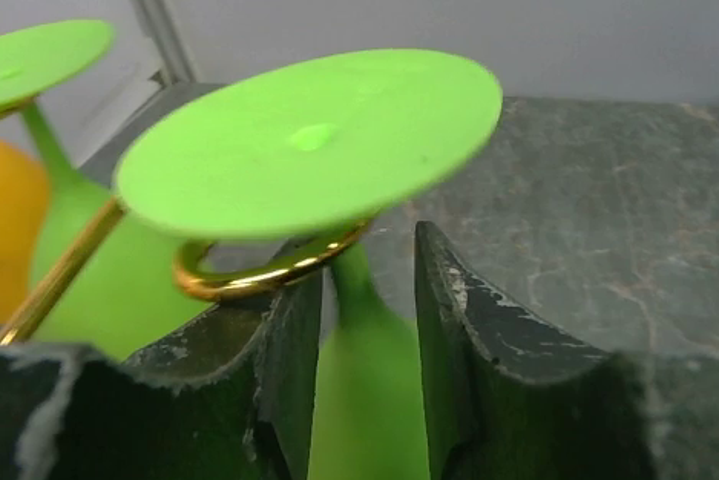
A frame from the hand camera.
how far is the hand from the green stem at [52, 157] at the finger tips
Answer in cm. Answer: 14.6 cm from the fingertips.
